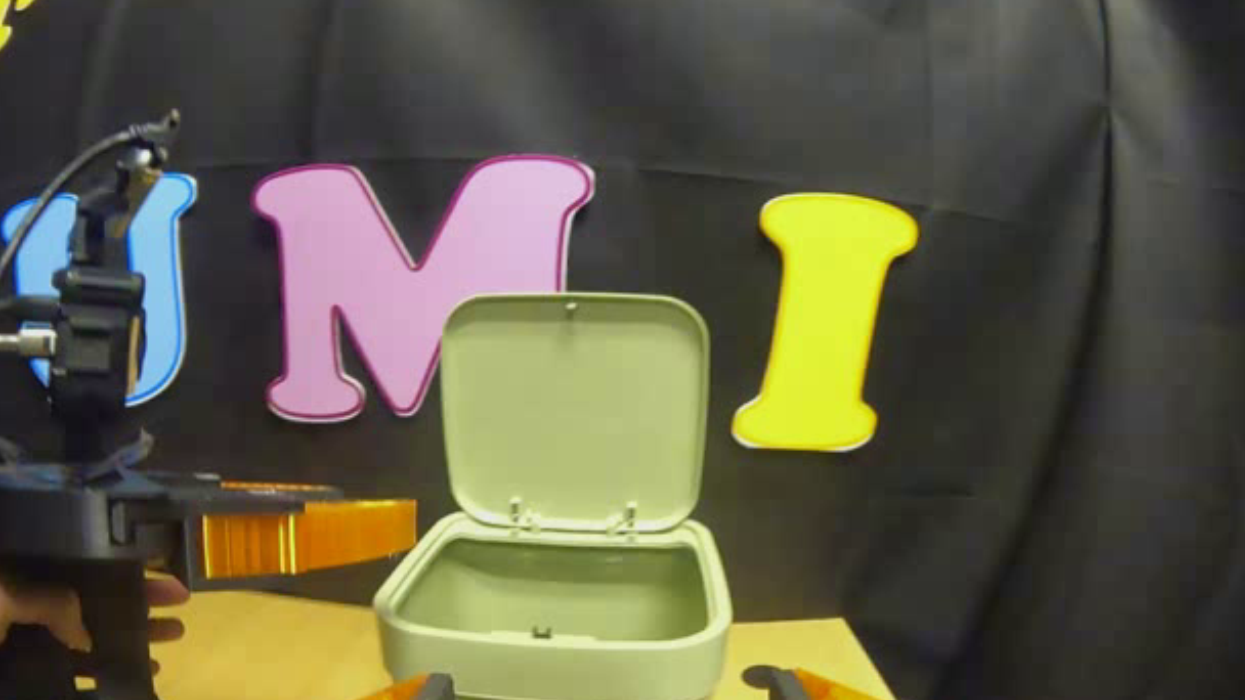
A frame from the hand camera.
Prompt: What's the minimum gripper opening that fits around the bin lid (inches)? Roughly is fine.
Response: 8 inches

Prompt: Please tell me the depth of the bin lid as seen from the camera. Answer in inches. Roughly is fine.
Response: 18 inches

Prompt: How far is the garbage bin at pixel [555, 596] away from the bin lid at pixel [574, 367] (inches)? Roughly is fine.
Response: 9 inches

